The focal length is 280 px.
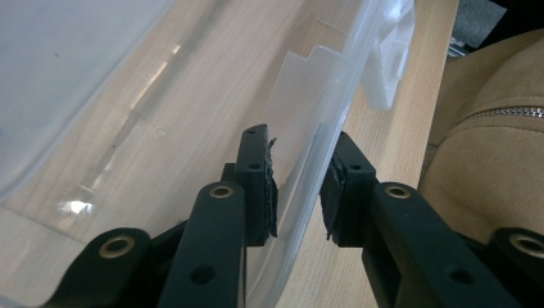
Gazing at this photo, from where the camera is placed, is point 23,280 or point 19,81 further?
point 19,81

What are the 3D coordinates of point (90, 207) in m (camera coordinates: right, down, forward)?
(-0.099, 0.029, 0.151)

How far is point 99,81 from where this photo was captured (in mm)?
173

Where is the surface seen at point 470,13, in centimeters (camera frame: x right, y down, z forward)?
(91.0, -64.7, 126.8)

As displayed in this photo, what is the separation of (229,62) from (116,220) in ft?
0.403

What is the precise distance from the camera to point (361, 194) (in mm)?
82

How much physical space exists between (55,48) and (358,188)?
20.1 centimetres

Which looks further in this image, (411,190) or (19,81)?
(19,81)

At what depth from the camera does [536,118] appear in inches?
6.37

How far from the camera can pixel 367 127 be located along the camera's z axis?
203 millimetres

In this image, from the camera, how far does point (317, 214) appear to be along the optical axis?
0.175 meters

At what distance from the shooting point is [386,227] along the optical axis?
6.7 centimetres

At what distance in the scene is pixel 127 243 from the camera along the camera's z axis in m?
0.061

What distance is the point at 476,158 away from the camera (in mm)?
173

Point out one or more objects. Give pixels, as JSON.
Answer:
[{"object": "white latch", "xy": [385, 71]}]

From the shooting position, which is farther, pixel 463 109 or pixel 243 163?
pixel 463 109

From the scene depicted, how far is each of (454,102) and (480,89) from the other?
2.0 centimetres
